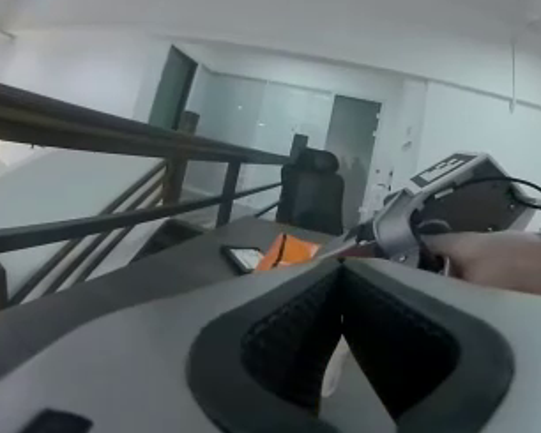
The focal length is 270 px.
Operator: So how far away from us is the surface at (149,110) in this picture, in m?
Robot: About 3.71 meters.
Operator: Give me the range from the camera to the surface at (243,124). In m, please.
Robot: About 4.62 meters.
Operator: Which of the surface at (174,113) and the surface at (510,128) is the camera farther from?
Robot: The surface at (174,113).
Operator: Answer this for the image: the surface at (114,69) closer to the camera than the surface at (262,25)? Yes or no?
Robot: No.
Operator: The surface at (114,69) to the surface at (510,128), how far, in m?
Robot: About 5.23 meters.
